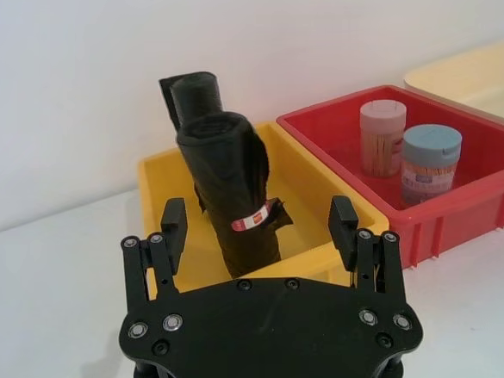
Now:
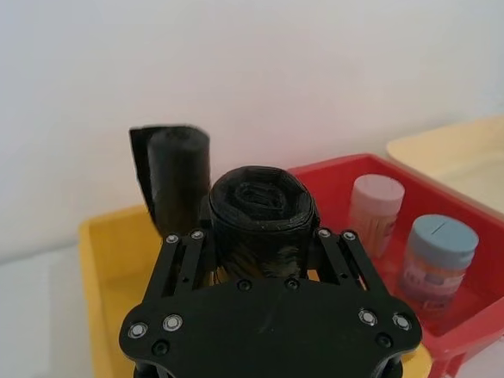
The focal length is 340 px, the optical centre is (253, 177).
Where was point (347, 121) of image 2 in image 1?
[362, 55]
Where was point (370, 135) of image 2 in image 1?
[390, 65]
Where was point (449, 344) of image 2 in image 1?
[412, 218]
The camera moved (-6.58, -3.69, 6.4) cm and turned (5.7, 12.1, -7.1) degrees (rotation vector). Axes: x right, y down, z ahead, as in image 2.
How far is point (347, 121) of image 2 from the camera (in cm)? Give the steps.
Match in image 1: (362, 55)
Lens distortion: small
Without the rotation = (362, 55) rotated by (-5.7, -12.1, 7.1) degrees = (296, 106)
Shift in x = 296 − 347 = -51 px
Pixels from centre = 296 − 253 = 43 px
Depth = (focal length × move right − pixels from centre × move ahead) / shift = (340 × (-6.58) − 43 × 6.4) / (-51) = (-2237.2 − 275.2) / (-51) = -2512.4 / (-51) = 49.3 cm
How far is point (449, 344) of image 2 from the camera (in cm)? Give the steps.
Match in image 1: (412, 218)
Lens distortion: small
Without the rotation = (412, 218) rotated by (-5.7, -12.1, 7.1) degrees = (326, 263)
Shift in x = 326 − 449 = -123 px
Pixels from centre = 326 − 253 = 73 px
Depth = (focal length × move right − pixels from centre × move ahead) / shift = (340 × (-6.58) − 73 × 6.4) / (-123) = (-2237.2 − 467.2) / (-123) = -2704.4 / (-123) = 22.0 cm
